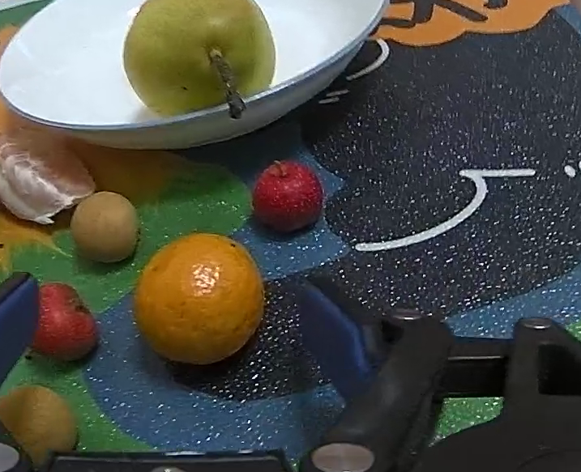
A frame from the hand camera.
[INFO] more distant: the surface at (251, 164) or the surface at (230, 4): The surface at (251, 164).
[INFO] farther of the surface at (237, 370) and the surface at (395, 207): The surface at (395, 207).
[INFO] farther from camera (the surface at (184, 325) vs the surface at (222, 10)): The surface at (222, 10).
[INFO] dist the surface at (184, 325) to the surface at (404, 296): 0.072 meters.
